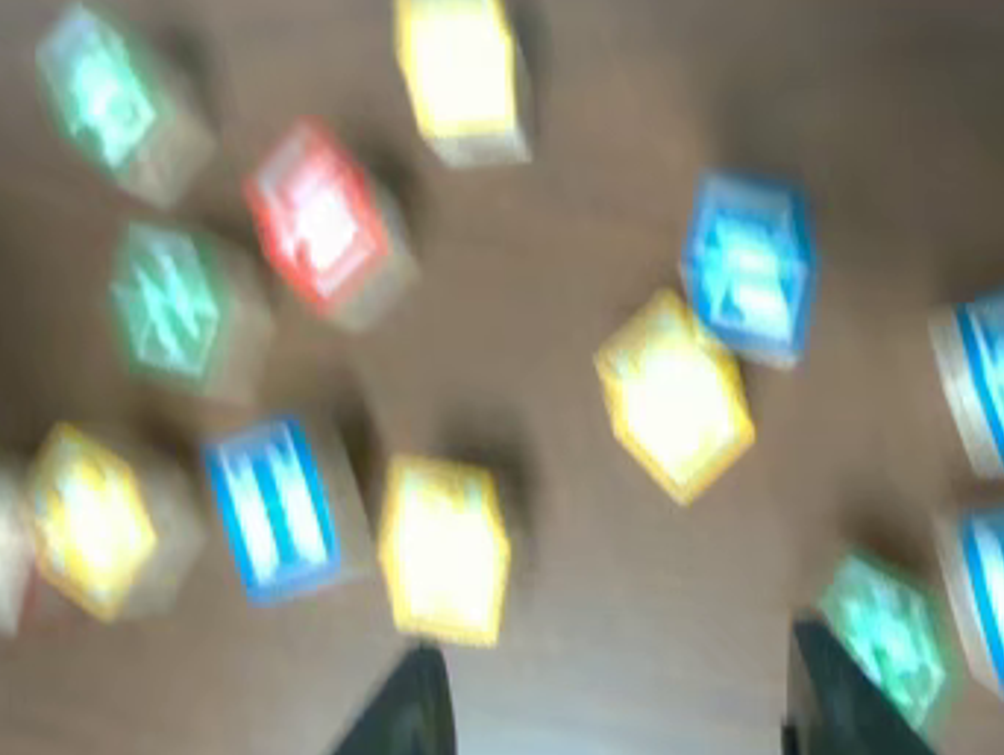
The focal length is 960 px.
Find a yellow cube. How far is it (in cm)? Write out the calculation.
Location: (459, 51)
Opposite edges: (406, 77), (517, 50)
Size in the image = √((517 − 406)² + (77 − 50)²) = 114 px
Physical size ≈ 3.4 cm
Depth = focal length × physical size ÷ size in the image = 960 × 3.4 ÷ 114 = 28.6 cm
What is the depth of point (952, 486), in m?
0.28
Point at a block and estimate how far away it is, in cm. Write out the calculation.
Location: (667, 365)
Opposite edges: (623, 444), (724, 351)
Size in the image = √((724 − 623)² + (444 − 351)²) = 137 px
Physical size ≈ 3.7 cm
Depth = focal length × physical size ÷ size in the image = 960 × 3.7 ÷ 137 = 25.9 cm
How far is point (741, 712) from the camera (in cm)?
27.6
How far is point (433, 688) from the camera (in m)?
0.08
